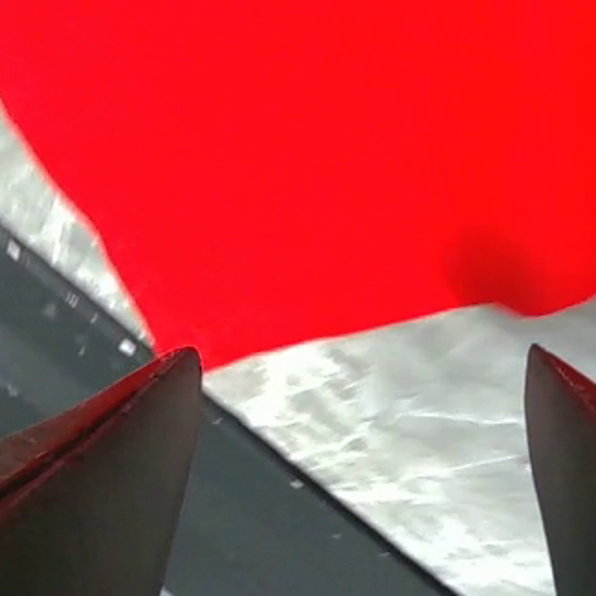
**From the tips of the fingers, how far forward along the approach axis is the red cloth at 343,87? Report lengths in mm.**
Estimated 71 mm.

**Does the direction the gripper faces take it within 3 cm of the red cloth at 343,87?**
yes

